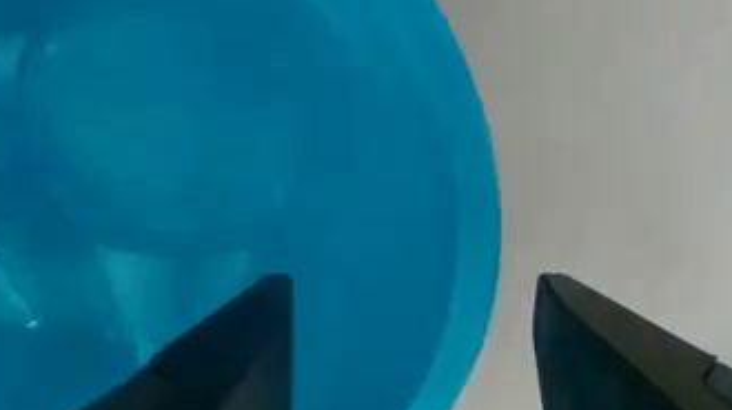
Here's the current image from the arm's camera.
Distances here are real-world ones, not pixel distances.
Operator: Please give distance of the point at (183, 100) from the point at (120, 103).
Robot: 0.7 in
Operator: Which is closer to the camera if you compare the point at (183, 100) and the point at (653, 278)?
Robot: the point at (183, 100)
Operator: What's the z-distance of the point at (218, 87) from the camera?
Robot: 7.0 in
